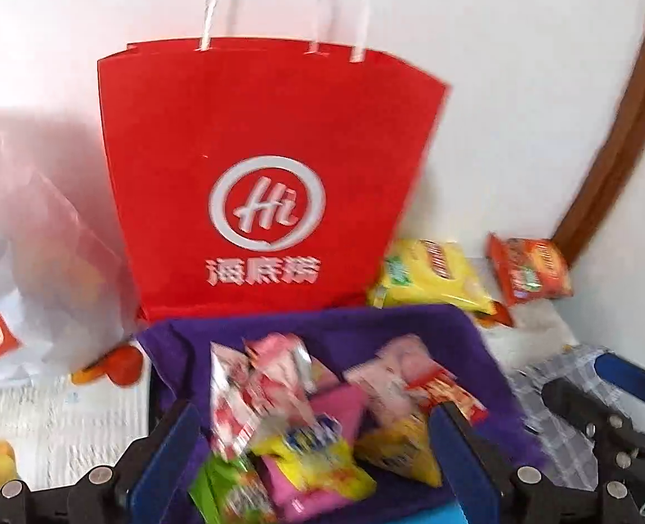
### Point column 188, row 440 vs point column 521, row 506: how much deeper into the scene is the first? Measure in inches.
Close to 1.4 inches.

### So how far away from us is point column 423, row 144 in this picture? Measure in inches.
It's about 9.5 inches away.

### what depth is point column 197, row 130 at
Measure in inches.
The depth is 7.8 inches.

### Farther one, point column 442, row 325 or point column 296, row 391?
It's point column 442, row 325.

### Please report the distance between the lens and point column 592, row 291. Measure in inches.
Around 20.2 inches.

